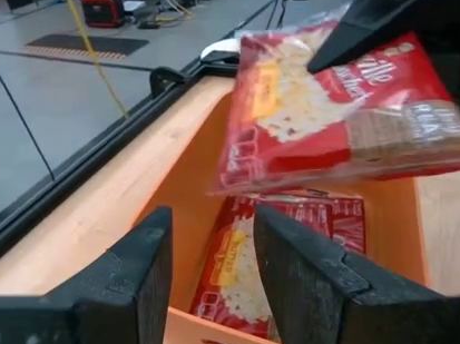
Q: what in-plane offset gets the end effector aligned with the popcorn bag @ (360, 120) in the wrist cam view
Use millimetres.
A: That's 72 mm to the right and 17 mm up.
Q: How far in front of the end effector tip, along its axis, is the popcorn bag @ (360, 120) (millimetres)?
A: 64 mm ahead.
